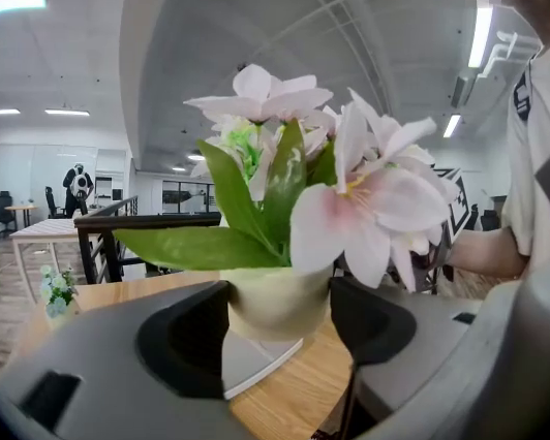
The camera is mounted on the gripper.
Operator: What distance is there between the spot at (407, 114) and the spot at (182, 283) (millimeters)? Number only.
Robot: 4990
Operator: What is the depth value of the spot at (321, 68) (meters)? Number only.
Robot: 1.965
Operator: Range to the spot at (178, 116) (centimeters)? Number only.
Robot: 326.4
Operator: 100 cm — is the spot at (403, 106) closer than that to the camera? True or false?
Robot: False.
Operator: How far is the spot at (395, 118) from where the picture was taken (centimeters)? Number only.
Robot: 288.3
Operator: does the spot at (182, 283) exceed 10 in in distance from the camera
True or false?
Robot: True.
